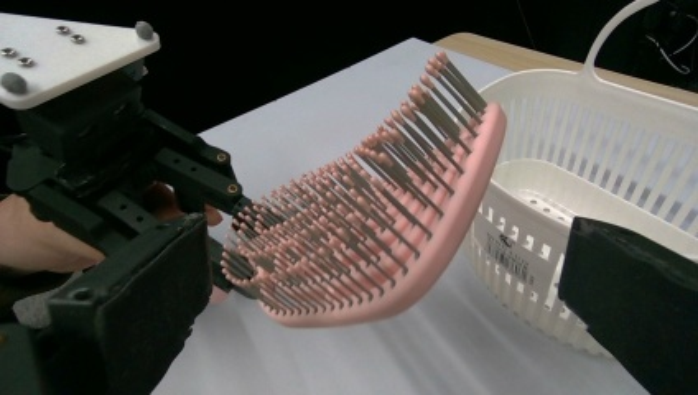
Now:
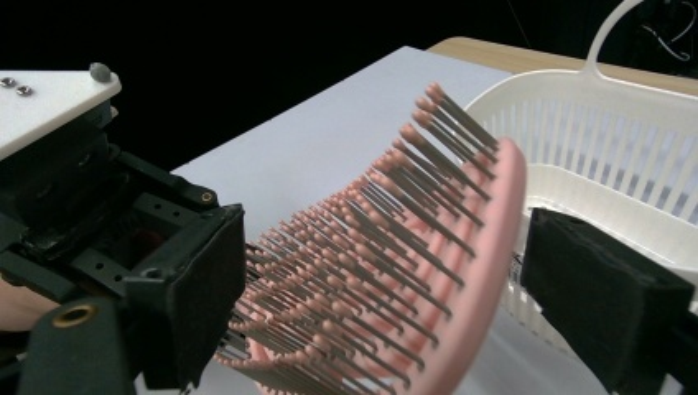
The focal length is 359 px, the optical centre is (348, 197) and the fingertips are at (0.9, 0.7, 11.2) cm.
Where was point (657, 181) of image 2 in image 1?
[652, 188]
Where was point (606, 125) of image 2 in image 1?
[598, 127]
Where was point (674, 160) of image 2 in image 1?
[656, 163]
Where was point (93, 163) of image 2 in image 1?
[125, 113]
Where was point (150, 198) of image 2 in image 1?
[170, 153]
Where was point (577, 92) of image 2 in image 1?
[573, 93]
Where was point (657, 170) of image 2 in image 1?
[641, 172]
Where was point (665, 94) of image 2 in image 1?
[658, 100]
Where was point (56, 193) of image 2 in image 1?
[91, 137]
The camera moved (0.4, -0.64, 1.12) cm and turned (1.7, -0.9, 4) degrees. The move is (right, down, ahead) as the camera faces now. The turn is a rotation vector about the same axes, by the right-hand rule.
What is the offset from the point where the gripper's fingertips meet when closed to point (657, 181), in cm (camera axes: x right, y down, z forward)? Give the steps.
In image 1: (652, 188)
Lens distortion: small
With the camera's turn undone = (652, 188) rotated by (-1.7, 0.9, -4) degrees = (660, 177)
Disparity in y = 177 - 181 = -4 px, too small to triangulate
Depth ≈ 20.1 cm
Right of the camera ≈ 17.5 cm
Down from the camera ≈ -0.9 cm
From the fingertips = (right, down, depth) - fingertips = (17.5, -0.9, 20.1) - (0.9, 0.7, 11.2) = (16.6, -1.6, 8.9) cm
Would the fingertips close on that exact spot? no
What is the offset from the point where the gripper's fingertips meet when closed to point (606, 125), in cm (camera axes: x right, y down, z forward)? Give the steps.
In image 1: (598, 127)
Lens distortion: small
With the camera's turn undone = (598, 127) rotated by (-1.7, 0.9, -4) degrees = (600, 120)
Disparity in x = 600 - 606 = -6 px, too small to triangulate
Depth ≈ 20.7 cm
Right of the camera ≈ 15.1 cm
Down from the camera ≈ -4.2 cm
From the fingertips = (right, down, depth) - fingertips = (15.1, -4.2, 20.7) - (0.9, 0.7, 11.2) = (14.2, -4.9, 9.5) cm
Would the fingertips close on that exact spot? no
